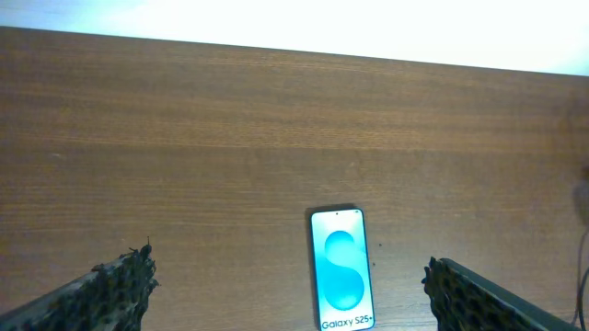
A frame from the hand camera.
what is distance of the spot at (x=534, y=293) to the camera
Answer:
Roughly 45.6 cm from the viewpoint.
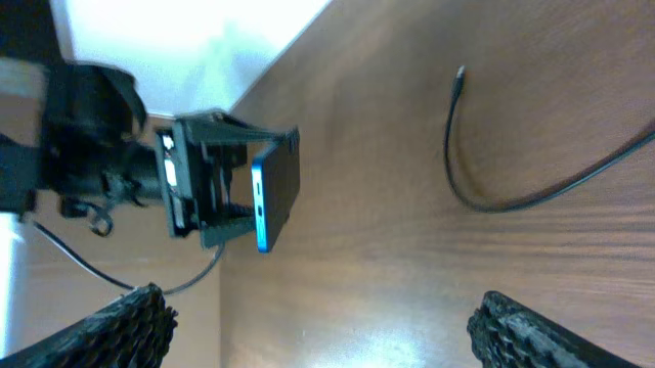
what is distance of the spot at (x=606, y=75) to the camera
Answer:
Roughly 23.5 cm from the viewpoint.
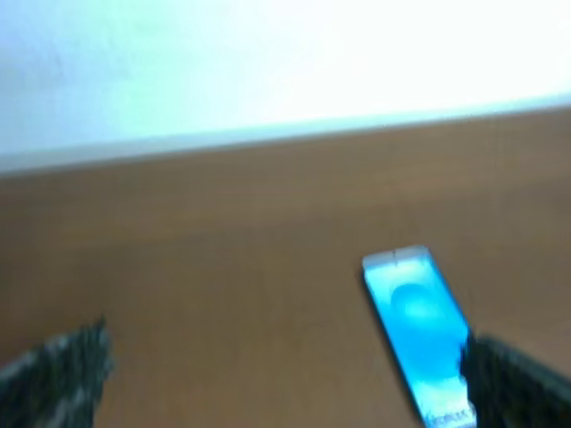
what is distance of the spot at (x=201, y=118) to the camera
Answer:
Roughly 51.6 cm from the viewpoint.
